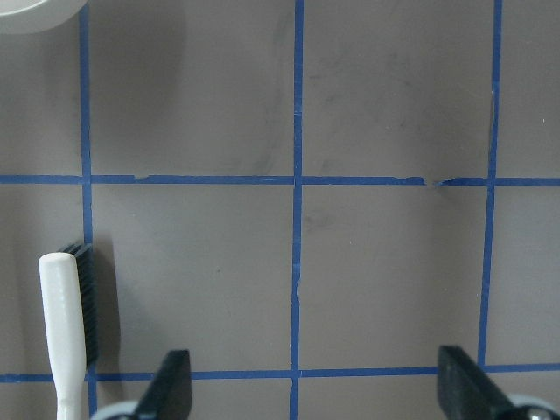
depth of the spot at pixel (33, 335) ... 19 in
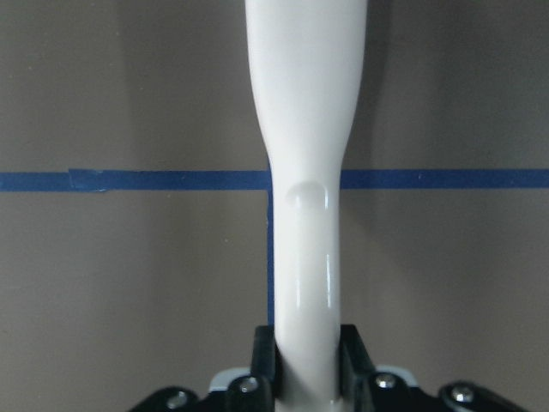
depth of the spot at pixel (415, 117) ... 7 in
